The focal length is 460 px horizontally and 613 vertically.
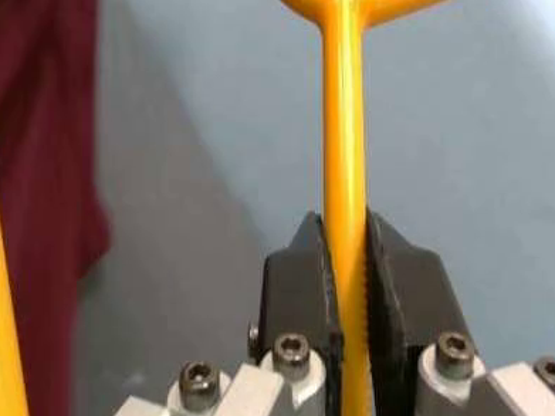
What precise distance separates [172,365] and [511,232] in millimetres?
349

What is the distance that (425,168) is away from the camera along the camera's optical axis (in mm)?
502

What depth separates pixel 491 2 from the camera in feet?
1.552

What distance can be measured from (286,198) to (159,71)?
226 millimetres

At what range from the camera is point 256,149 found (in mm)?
585

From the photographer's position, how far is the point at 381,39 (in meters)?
0.519

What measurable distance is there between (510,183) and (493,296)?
89 millimetres

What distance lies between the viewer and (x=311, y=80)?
55.3 cm

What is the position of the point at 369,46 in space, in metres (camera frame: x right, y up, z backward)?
(0.104, 0.136, -0.525)

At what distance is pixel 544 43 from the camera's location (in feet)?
1.521

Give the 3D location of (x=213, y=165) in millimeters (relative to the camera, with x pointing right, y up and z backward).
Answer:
(-83, 41, -611)

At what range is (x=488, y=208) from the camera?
0.475 metres

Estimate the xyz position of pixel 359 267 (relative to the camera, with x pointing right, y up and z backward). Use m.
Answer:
(0.022, -0.012, -0.124)

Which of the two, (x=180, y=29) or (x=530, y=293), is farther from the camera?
(x=180, y=29)

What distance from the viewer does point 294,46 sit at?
560mm

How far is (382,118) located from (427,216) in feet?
0.317

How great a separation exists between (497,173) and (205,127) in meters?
0.357

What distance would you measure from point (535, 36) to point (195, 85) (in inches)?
15.82

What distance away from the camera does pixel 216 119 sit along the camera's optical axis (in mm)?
608
